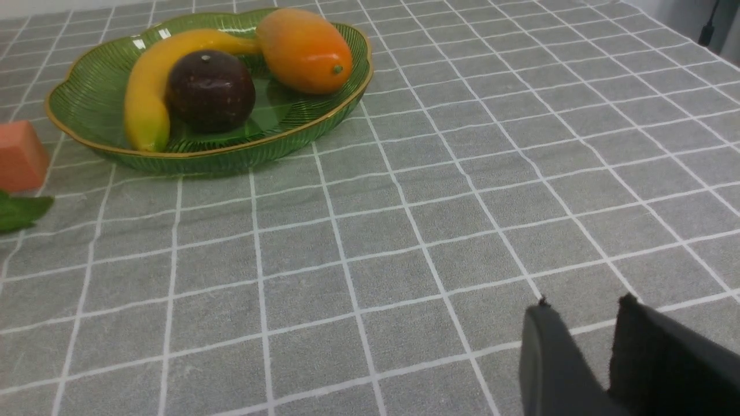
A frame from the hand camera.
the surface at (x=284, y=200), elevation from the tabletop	0 millimetres
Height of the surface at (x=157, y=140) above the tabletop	19 millimetres
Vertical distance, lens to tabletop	218 millimetres
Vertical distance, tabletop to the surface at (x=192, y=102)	33 millimetres
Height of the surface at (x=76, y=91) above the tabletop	34 millimetres
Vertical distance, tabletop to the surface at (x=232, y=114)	21 millimetres
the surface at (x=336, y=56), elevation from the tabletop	47 millimetres
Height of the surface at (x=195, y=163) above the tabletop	23 millimetres
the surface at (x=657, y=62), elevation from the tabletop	0 millimetres
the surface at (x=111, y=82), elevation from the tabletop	24 millimetres
